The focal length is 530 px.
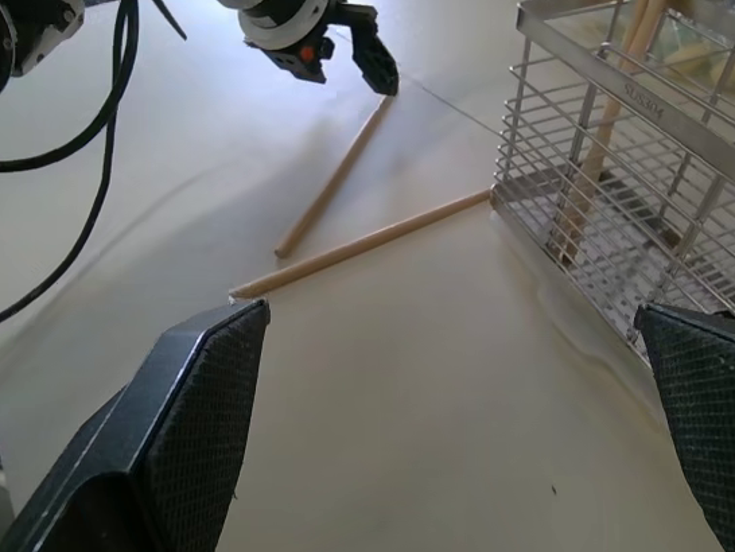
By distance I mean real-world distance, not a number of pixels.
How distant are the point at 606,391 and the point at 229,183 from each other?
0.295 metres

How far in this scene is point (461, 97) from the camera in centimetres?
48.9

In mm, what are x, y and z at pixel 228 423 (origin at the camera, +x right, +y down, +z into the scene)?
(-21, 22, 79)

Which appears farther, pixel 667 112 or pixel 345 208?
pixel 345 208

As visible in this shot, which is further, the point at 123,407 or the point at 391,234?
the point at 391,234

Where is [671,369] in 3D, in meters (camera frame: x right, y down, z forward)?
(0.052, 0.016, 0.090)

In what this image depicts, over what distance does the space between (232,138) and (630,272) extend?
32.4 centimetres

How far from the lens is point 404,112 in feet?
1.552

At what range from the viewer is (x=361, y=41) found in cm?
41.8

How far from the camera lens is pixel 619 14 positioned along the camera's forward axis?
0.934 ft

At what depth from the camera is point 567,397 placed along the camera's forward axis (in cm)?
27.2

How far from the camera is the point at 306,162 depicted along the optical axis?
0.425m

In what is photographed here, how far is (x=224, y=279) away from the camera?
1.114ft

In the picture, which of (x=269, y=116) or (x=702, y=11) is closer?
(x=702, y=11)

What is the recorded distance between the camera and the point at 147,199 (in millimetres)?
396

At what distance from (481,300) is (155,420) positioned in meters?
0.275

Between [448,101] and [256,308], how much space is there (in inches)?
16.96

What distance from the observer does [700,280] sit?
23.4 cm

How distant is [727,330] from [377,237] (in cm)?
28.3

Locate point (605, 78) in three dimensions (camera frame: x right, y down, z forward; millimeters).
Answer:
(103, -85, 229)

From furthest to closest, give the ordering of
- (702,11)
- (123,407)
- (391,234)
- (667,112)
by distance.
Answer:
1. (391,234)
2. (702,11)
3. (667,112)
4. (123,407)

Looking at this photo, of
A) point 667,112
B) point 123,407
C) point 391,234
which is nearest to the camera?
point 123,407
